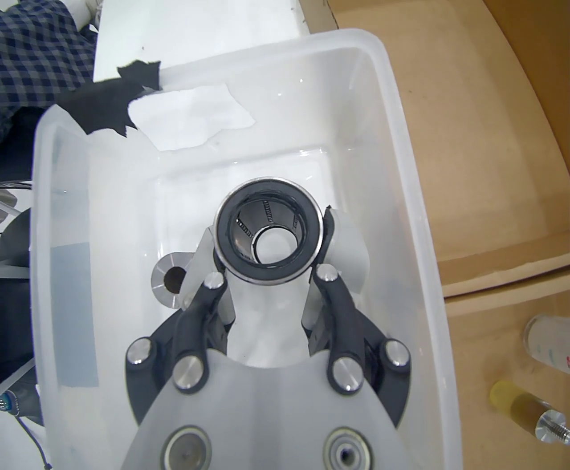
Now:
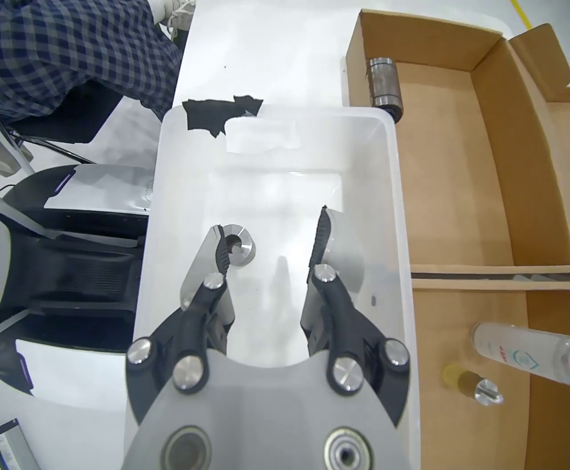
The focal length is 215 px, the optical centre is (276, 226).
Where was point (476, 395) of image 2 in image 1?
[537, 428]
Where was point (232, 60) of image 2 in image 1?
[150, 37]
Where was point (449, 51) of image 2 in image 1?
out of view
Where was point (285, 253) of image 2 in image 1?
hidden
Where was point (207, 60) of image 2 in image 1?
[122, 47]
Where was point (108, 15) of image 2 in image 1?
[14, 33]
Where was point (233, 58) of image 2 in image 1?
[152, 34]
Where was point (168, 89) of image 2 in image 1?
hidden
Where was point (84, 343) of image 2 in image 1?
hidden
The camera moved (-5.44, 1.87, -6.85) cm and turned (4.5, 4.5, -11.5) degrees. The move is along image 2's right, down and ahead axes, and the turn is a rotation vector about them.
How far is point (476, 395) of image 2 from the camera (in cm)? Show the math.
Match in image 1: (537, 428)
Lens distortion: too large to triangulate
Depth by eye ≈ 17.6 cm
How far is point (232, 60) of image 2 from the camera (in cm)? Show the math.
Match in image 1: (150, 37)
Lens distortion: too large to triangulate
Depth by eye ≈ 31.4 cm
